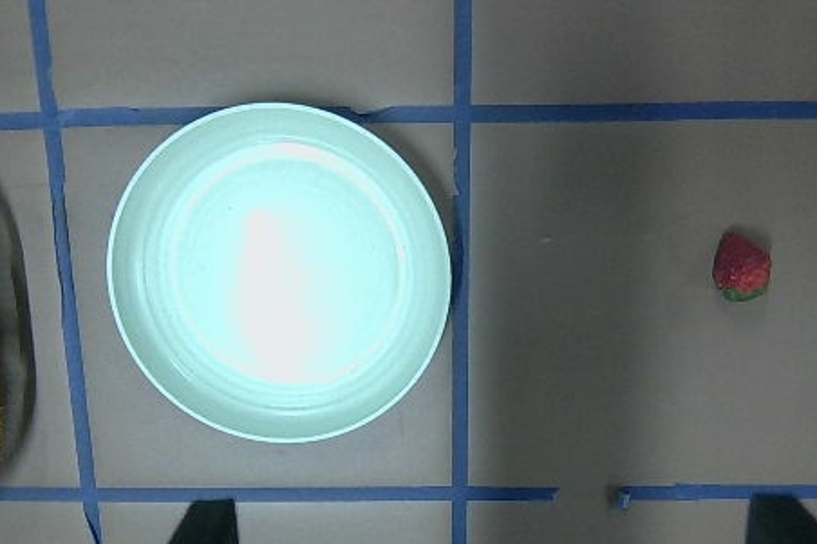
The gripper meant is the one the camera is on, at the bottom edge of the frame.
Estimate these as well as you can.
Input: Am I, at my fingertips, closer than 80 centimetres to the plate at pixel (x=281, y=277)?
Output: Yes.
